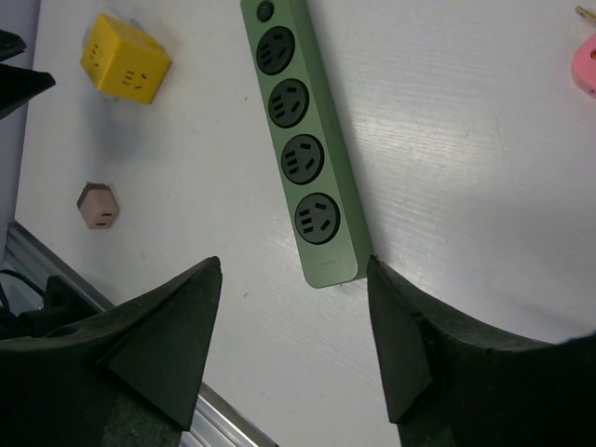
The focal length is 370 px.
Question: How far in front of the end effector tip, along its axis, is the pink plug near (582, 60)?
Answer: Roughly 103 mm

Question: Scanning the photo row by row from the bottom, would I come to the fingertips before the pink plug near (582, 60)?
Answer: Yes

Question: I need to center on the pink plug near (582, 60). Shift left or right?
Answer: Right

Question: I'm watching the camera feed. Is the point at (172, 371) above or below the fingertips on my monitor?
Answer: Below

